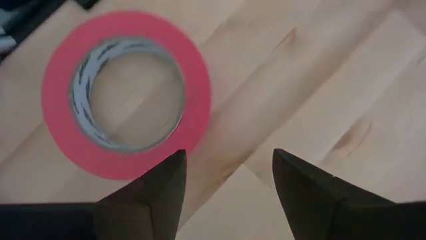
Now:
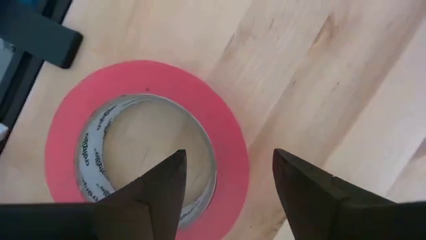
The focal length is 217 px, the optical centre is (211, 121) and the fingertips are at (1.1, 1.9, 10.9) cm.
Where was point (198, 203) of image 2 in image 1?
[159, 138]
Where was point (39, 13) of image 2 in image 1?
out of view
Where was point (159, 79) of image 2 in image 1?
[159, 31]
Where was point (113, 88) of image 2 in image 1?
[121, 28]
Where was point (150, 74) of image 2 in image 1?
[153, 26]
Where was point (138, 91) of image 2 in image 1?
[139, 35]
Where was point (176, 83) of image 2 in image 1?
[172, 38]
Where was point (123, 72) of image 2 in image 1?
[133, 18]
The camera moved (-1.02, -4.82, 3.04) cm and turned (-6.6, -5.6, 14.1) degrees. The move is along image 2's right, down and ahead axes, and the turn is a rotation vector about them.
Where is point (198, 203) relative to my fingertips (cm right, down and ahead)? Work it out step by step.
Match in image 1: (159, 138)
Lens distortion: small
Without the rotation = (159, 138) rotated by (6.6, 5.6, -14.1) degrees = (184, 122)
Shift in y = 122 - 203 = -81 px
Pixels from centre = 122 - 121 = 1 px
Depth = (focal length × move down - pixels from centre × move ahead) / shift = (217 × (-4.82) - 1 × 3.04) / (-81) = (-1045.94 - 3.04) / (-81) = -1048.98 / (-81) = 13.0 cm
Right of the camera = (x - centre x) × depth / focal length = (198 - 211) × 13.0 / 217 = -0.8 cm
Down from the camera = (y - centre y) × depth / focal length = (203 - 121) × 13.0 / 217 = 4.9 cm
Offset = (right, down, depth) - fingertips = (-0.8, 4.9, 13.0) - (1.1, 1.9, 10.9) = (-1.9, 3.0, 2.1) cm
Would the fingertips close on that exact spot? no
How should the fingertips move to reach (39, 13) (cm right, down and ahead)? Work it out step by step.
Match in image 1: out of view, so can't triangulate
Depth by eye ≈ 13.2 cm
Right of the camera = (x - centre x) × depth / focal length = (39 - 211) × 13.2 / 217 = -10.5 cm
Down from the camera = (y - centre y) × depth / focal length = (13 - 121) × 13.2 / 217 = -6.6 cm
Offset = (right, down, depth) - fingertips = (-10.5, -6.6, 13.2) - (1.1, 1.9, 10.9) = (-11.6, -8.5, 2.3) cm
Would the fingertips close on that exact spot? no
